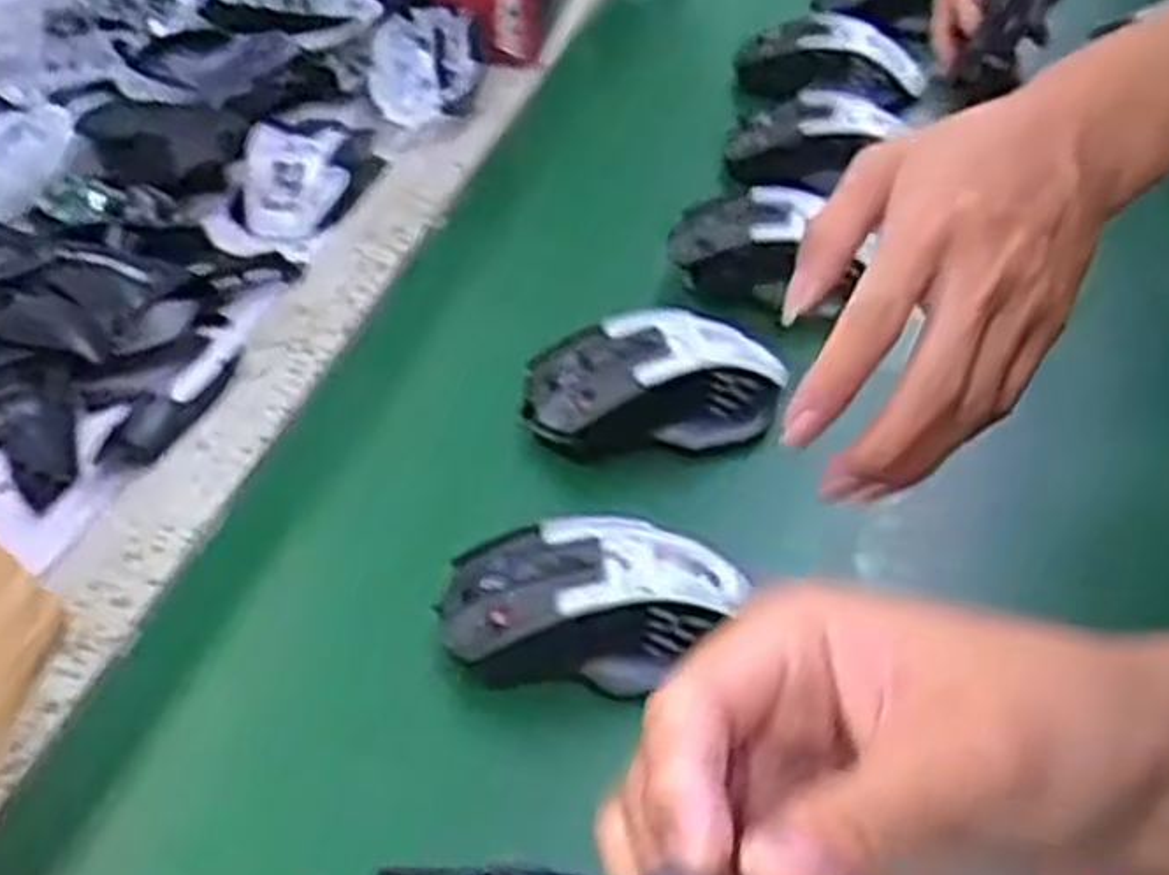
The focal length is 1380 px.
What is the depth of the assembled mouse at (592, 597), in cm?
52.1
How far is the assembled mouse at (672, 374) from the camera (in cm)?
61.7
